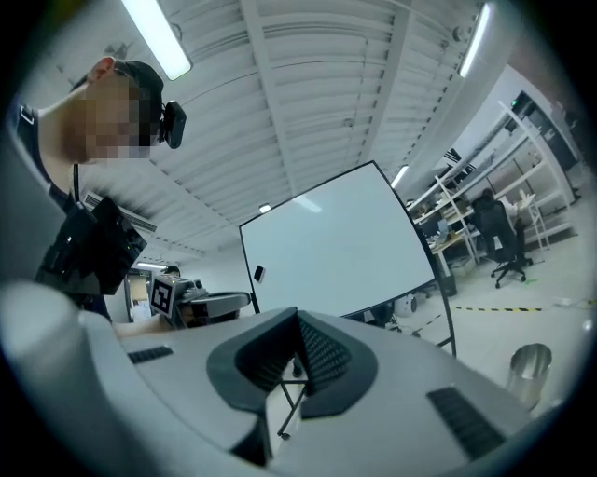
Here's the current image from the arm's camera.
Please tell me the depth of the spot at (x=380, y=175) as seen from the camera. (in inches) 33.6 inches
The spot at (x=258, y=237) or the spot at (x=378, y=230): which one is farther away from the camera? the spot at (x=258, y=237)
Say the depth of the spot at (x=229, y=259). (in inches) 161.5 inches
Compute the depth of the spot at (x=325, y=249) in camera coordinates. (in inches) 35.2 inches
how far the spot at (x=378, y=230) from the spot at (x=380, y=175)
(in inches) 15.8 inches
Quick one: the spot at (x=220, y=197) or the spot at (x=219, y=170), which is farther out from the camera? the spot at (x=220, y=197)
